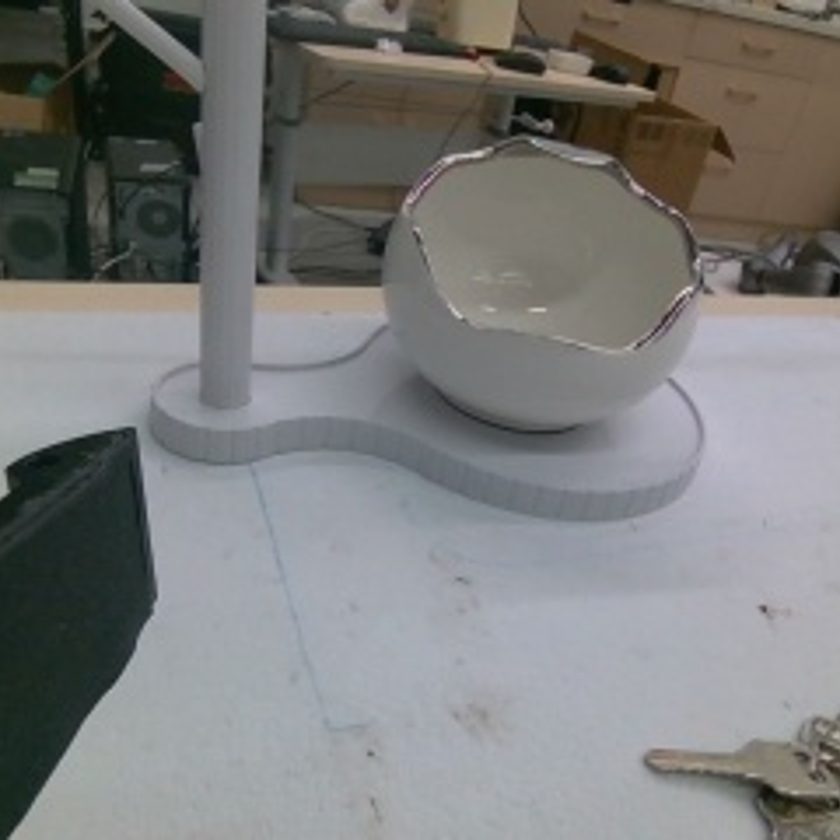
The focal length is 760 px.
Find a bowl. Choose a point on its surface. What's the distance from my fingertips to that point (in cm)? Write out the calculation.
Where the fingertips would meet: pixel (503, 462), depth: about 11.2 cm
Bowl: pixel (540, 260), depth: about 36.9 cm
Forward = object depth - fingertip depth = 36.9 - 11.2 = 25.7 cm
Right of the fingertips: about 4.3 cm
Down from the fingertips: about -8.3 cm
Straight-line distance = sqrt(forward^2 + right^2 + down^2) = sqrt(25.7^2 + 4.3^2 + (-8.3)^2) = 27.3 cm
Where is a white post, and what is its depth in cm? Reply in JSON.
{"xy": [236, 33], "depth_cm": 23.7}
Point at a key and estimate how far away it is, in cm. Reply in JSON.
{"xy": [775, 764], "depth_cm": 21.6}
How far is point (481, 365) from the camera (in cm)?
28.8
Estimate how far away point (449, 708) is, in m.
0.217
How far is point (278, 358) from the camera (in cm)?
34.9
